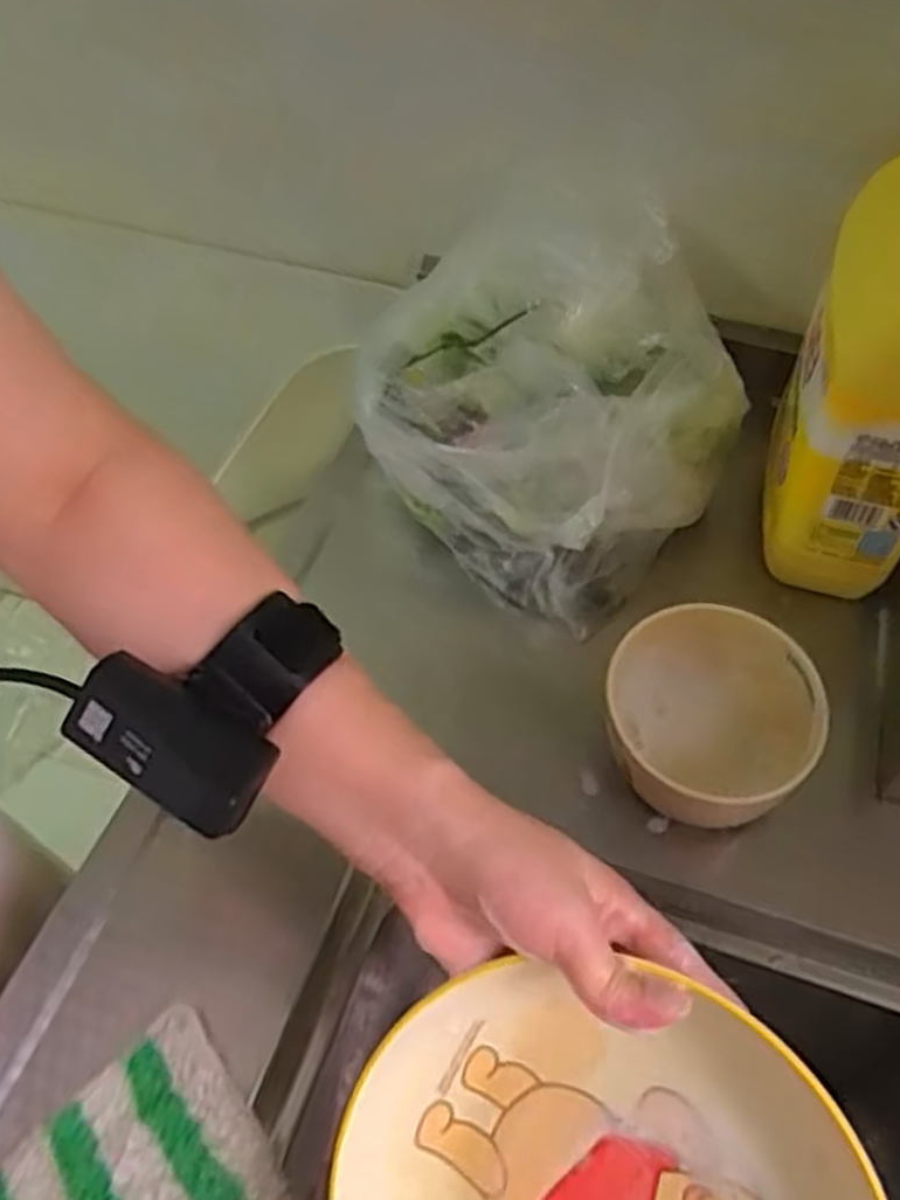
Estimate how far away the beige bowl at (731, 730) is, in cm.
47.6
